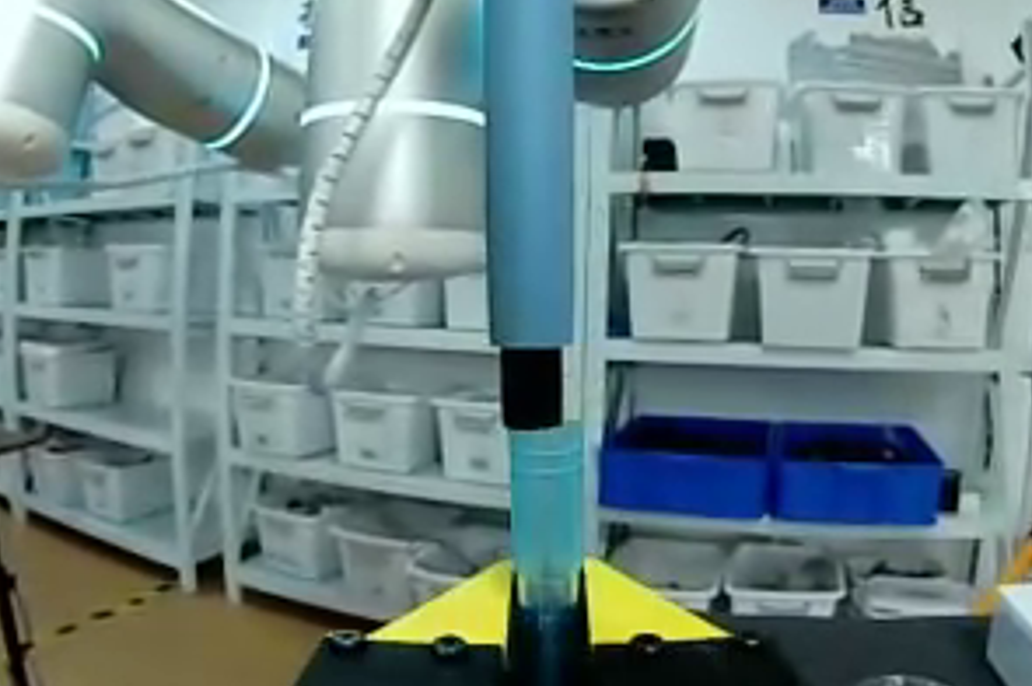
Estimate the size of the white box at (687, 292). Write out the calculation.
True span ≈ 24.4 cm
Endpoints: (631, 292), (732, 292)
Apparent span = 732 − 631 = 101 px
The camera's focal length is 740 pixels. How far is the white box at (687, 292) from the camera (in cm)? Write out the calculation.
Depth = focal length × true span / apparent span = 740 × 24.4 / 101 = 178.8 cm
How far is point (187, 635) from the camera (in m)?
1.876
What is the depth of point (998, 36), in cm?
202.7
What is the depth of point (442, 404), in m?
2.002
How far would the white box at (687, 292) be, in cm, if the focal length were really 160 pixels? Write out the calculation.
Depth = focal length × true span / apparent span = 160 × 24.4 / 101 = 38.7 cm
